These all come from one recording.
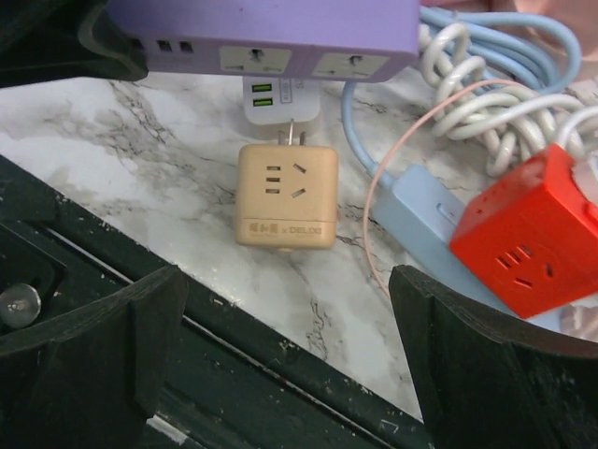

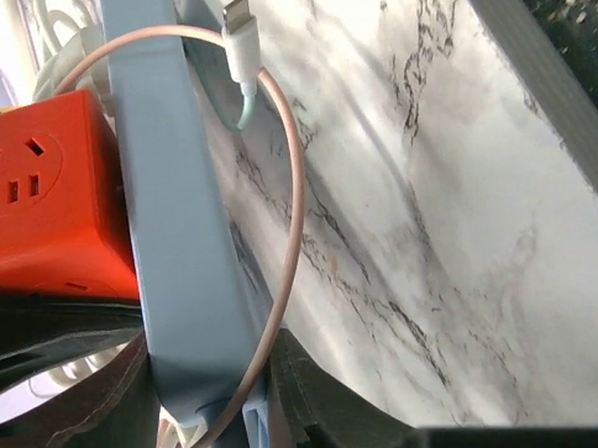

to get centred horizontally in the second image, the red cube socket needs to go right.
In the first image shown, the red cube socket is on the right.
